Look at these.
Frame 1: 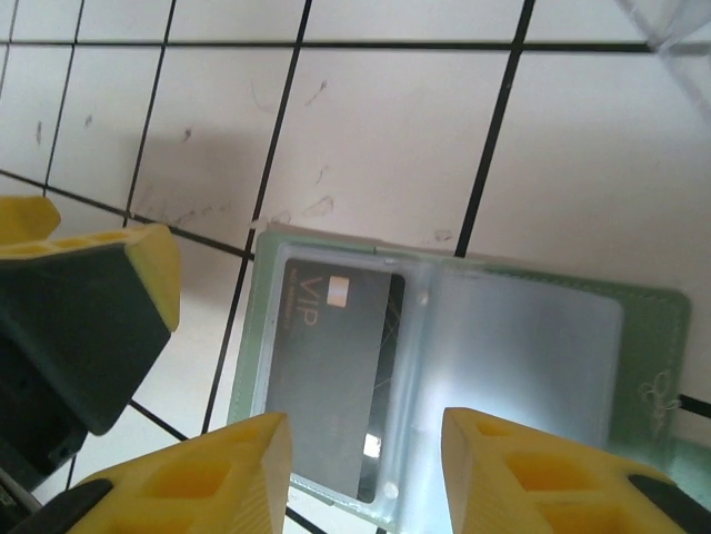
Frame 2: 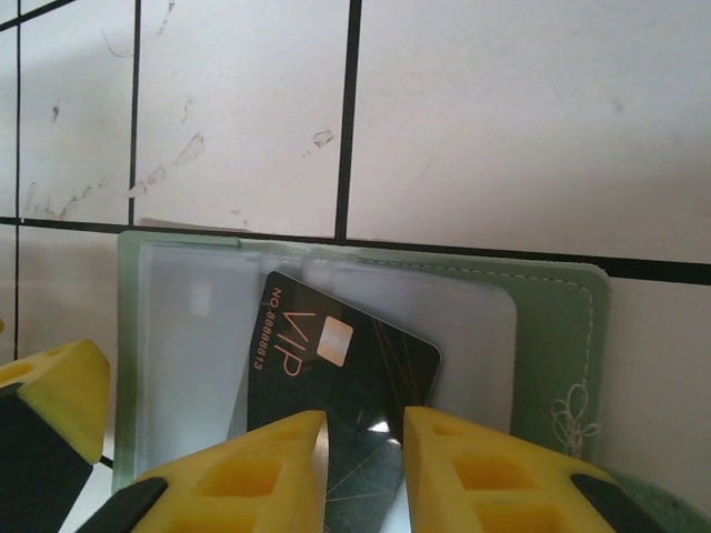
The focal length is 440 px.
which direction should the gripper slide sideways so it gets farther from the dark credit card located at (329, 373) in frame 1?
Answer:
right
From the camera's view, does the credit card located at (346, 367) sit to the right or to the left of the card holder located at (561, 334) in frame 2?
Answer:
left
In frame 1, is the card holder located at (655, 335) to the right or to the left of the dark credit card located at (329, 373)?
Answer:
right
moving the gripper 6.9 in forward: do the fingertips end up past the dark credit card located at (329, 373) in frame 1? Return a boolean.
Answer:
true
